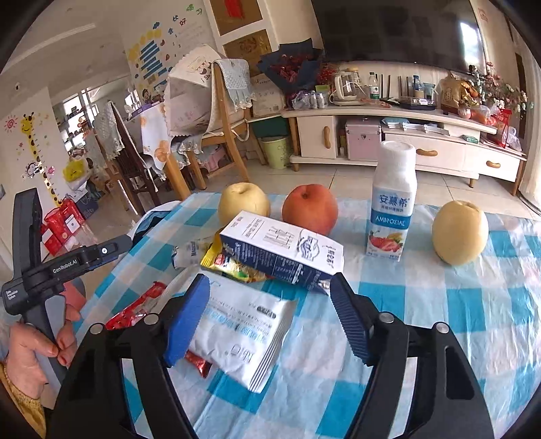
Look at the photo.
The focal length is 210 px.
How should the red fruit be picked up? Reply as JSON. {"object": "red fruit", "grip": "around its sides", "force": "gentle, to avoid bruising"}
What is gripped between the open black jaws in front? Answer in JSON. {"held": null}
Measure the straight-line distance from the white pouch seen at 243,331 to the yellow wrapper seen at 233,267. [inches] 3.3 in
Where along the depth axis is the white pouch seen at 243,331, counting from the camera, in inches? 6.4 in
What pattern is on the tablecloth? Plaid checks
